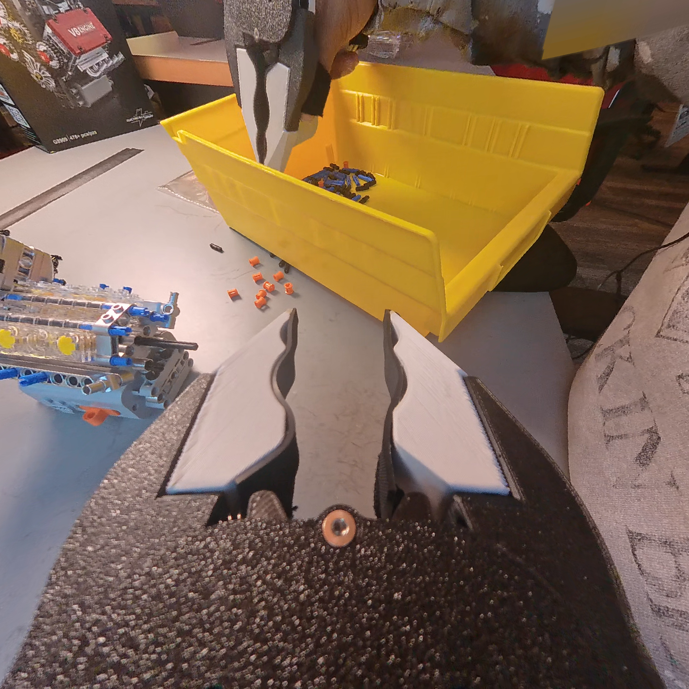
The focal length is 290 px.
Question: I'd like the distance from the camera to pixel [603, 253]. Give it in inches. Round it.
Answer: 61 in

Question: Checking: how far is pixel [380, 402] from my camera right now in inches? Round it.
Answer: 8 in

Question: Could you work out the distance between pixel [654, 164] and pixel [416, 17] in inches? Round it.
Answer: 126 in

